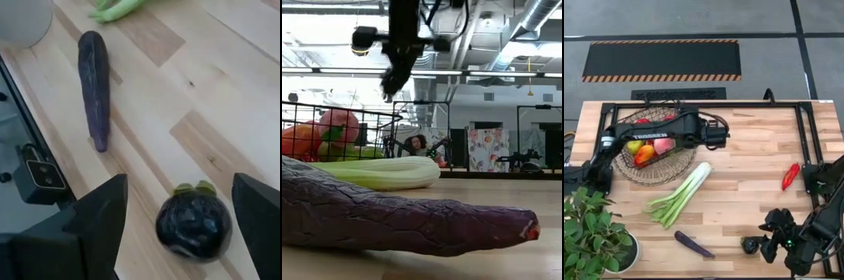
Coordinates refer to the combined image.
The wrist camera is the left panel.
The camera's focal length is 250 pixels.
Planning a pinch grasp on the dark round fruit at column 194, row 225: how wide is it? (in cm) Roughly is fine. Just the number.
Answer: 6
